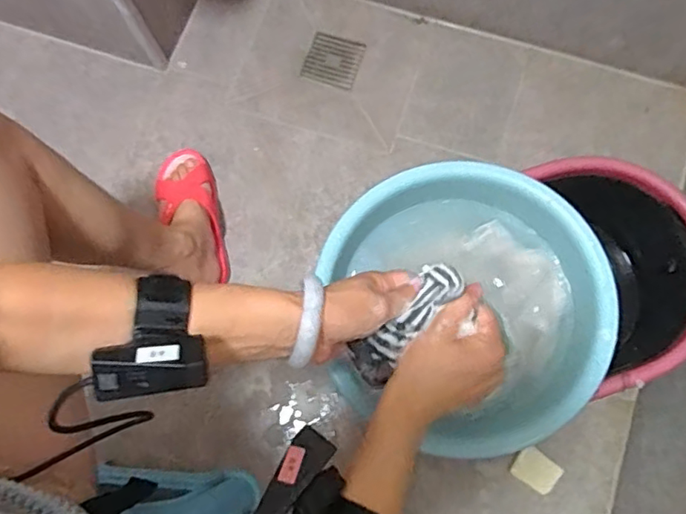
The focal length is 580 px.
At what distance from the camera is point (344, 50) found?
1.03 meters

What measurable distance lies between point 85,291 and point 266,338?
0.13 metres

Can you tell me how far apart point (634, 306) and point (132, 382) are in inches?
25.55

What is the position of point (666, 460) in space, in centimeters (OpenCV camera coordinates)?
(40.0, 25.1, 71.5)

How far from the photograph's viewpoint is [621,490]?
2.599 ft

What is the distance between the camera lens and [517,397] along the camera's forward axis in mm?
583

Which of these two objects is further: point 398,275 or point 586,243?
point 586,243

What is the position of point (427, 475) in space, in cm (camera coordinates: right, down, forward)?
(12.7, 33.0, 87.4)

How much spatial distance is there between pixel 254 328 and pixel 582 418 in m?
0.63

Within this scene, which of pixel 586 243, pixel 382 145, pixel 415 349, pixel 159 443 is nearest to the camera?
pixel 415 349

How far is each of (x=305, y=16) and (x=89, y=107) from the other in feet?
1.36

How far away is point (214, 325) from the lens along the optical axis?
1.337 feet

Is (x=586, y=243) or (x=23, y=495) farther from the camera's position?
(x=586, y=243)

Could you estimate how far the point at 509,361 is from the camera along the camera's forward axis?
59.6cm

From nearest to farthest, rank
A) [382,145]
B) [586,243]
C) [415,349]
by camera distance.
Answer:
[415,349] → [586,243] → [382,145]

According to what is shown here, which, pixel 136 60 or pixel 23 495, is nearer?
pixel 23 495

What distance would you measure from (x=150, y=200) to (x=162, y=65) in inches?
9.73

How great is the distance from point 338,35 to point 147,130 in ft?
1.23

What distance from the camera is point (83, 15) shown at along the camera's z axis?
0.92 m

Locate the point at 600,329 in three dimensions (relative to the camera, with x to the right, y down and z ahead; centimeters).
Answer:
(24.0, 6.8, 54.0)

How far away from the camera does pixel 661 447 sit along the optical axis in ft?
2.41

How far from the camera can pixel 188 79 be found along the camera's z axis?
1.02 meters

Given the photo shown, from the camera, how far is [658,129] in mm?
978
